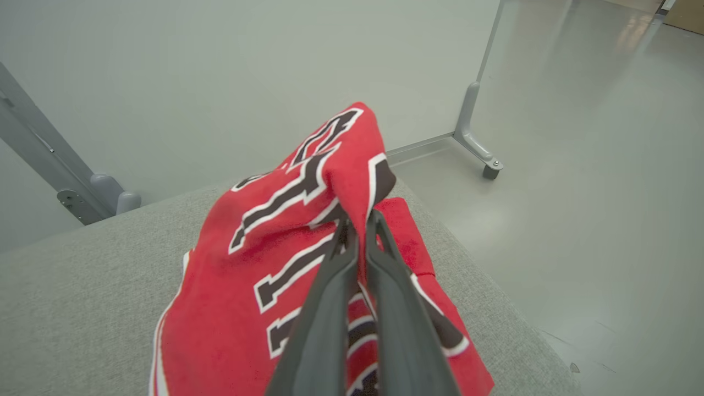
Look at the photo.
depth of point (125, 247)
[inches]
Roughly 9.0 inches from the viewpoint.
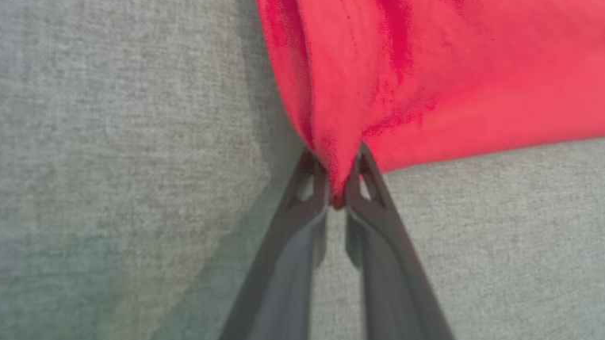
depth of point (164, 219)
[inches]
Roughly 3.6 inches from the viewpoint.
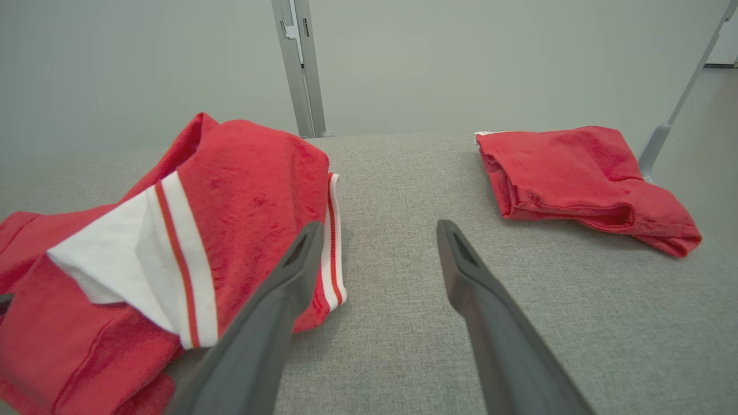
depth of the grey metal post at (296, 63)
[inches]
Roughly 23.1 inches from the viewpoint.
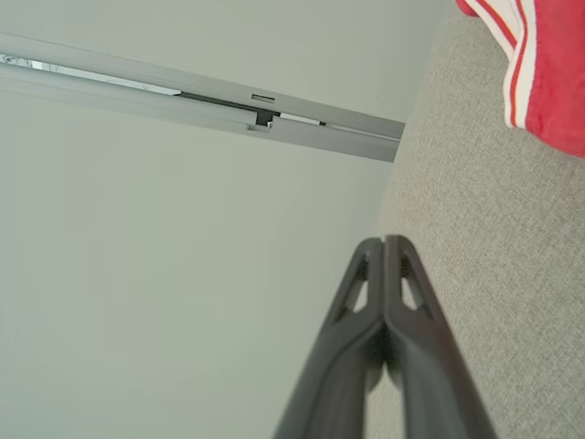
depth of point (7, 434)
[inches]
Roughly 39.9 inches from the viewpoint.
